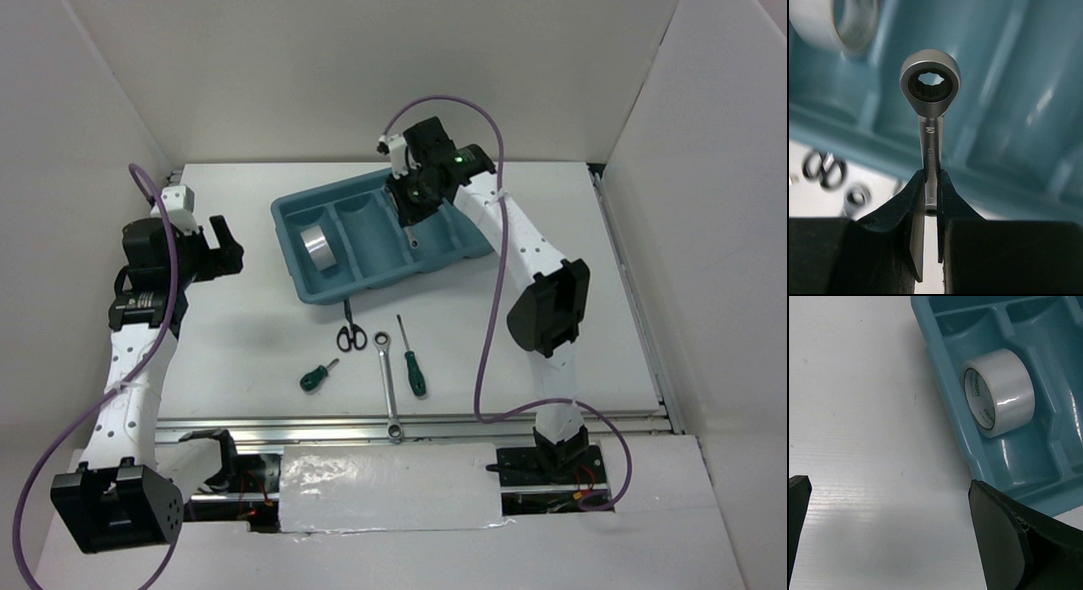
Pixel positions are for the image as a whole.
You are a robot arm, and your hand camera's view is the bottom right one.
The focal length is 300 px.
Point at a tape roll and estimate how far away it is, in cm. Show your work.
Position in the image: (999, 392)
Opposite edges: (985, 354), (1014, 429)
Apparent size = sqrt((1014 - 985)^2 + (429 - 354)^2) = 80 px
Physical size ≈ 9.3 cm
Depth = focal length * physical size / apparent size = 300 * 9.3 / 80 = 34.9 cm
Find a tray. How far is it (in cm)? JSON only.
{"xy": [923, 306], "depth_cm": 33.9}
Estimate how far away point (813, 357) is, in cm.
39.2
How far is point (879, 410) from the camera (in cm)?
39.3
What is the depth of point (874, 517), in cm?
36.3
